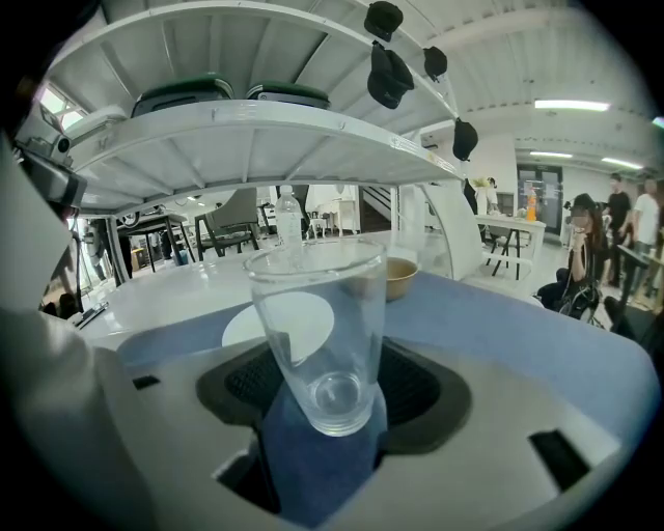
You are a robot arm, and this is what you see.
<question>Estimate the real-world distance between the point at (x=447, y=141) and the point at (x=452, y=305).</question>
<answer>5140 mm</answer>
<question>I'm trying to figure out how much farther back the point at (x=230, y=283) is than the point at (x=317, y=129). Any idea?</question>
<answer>90 mm</answer>
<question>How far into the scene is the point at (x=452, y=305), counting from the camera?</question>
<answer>205 mm</answer>
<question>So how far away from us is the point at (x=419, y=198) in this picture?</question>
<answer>1249 mm</answer>
